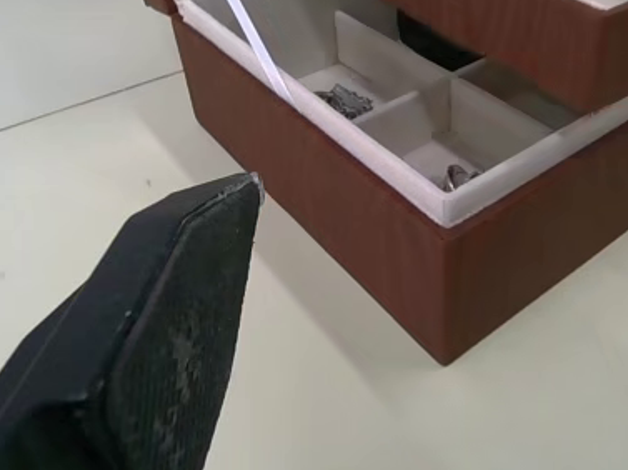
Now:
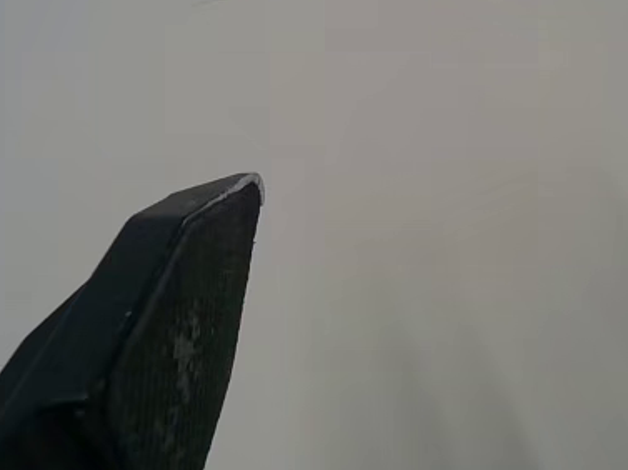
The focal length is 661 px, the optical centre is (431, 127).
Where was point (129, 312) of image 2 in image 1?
on the gripper
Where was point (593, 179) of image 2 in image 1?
out of view
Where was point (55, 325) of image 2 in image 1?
on the gripper
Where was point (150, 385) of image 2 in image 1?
on the gripper
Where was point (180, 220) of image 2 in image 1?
on the gripper
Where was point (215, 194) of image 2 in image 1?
on the gripper
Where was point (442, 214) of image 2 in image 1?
out of view
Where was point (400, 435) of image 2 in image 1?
out of view
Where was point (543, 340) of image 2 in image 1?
out of view
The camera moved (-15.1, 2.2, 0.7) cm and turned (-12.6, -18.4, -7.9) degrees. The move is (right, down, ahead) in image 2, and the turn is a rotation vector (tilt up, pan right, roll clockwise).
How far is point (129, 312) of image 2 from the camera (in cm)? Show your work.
Match in image 1: it moves with the camera, so can't triangulate
Depth ≈ 6.1 cm
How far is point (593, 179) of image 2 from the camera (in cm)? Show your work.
Match in image 1: out of view, so can't triangulate
Depth ≈ 19.9 cm
